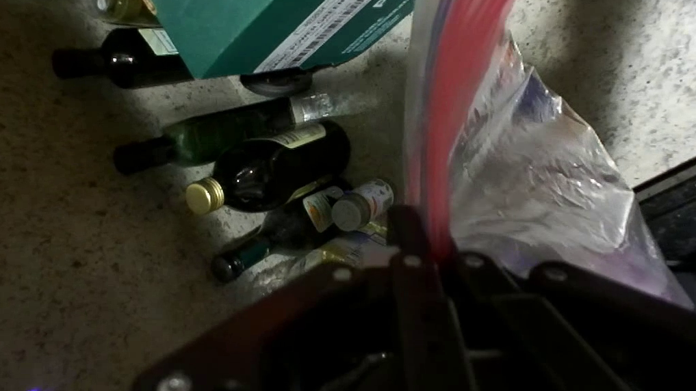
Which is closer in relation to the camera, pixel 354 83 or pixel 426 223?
pixel 426 223

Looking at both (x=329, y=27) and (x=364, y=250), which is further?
(x=364, y=250)

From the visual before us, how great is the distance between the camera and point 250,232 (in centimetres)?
61.9

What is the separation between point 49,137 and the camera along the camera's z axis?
1.642ft

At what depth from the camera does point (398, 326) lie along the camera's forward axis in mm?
96

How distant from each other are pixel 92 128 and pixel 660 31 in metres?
0.580

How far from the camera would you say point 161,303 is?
0.502 m

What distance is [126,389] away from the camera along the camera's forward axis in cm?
44.6

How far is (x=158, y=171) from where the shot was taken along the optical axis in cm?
57.1

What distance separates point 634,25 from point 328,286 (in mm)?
497

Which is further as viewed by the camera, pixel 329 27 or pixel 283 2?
pixel 329 27

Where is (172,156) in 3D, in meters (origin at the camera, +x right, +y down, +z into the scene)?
(-0.193, -0.043, 0.541)

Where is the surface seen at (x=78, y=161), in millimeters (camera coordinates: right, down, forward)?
(-282, -35, 510)

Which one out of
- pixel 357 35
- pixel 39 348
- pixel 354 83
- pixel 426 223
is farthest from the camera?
pixel 354 83

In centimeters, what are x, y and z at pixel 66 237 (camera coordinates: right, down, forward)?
(-26.9, 4.0, 46.6)

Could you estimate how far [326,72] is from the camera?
66.6 cm

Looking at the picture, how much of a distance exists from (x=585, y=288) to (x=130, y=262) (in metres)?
0.472

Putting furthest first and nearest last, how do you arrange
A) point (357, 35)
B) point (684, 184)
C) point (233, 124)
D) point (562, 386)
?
point (233, 124) → point (357, 35) → point (684, 184) → point (562, 386)

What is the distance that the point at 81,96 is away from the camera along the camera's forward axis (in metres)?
0.548

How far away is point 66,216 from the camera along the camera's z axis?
47.6cm

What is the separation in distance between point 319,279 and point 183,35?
0.331m

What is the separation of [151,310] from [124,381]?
0.228ft

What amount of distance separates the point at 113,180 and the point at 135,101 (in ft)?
0.398
